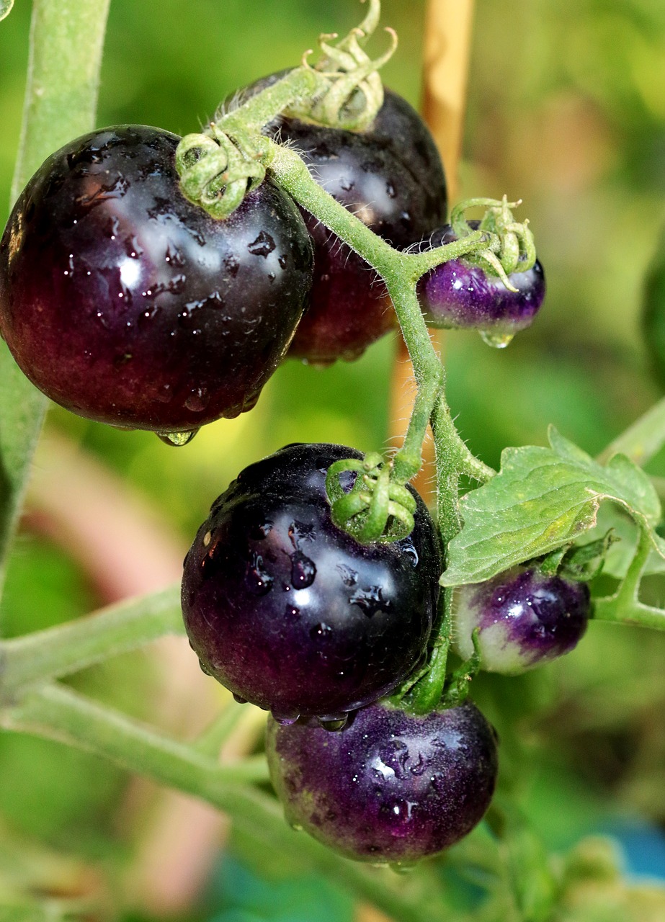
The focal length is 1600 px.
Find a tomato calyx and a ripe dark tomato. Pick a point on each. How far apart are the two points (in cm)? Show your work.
Tomato calyx: pixel (503, 240), depth ~ 22.0 cm
Ripe dark tomato: pixel (379, 200), depth ~ 23.6 cm
Offset across the image ~ 1.8 cm
Depth offset = 23.6 - 22.0 = 1.6 cm
Total distance = sqrt(offset across the image**2 + depth offset**2) = sqrt(1.8**2 + 1.6**2) = 2.4 cm
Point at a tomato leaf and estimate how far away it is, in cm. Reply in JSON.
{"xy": [544, 508], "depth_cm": 21.9}
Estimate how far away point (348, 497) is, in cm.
20.0
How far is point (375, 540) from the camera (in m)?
0.201
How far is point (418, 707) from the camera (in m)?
0.224
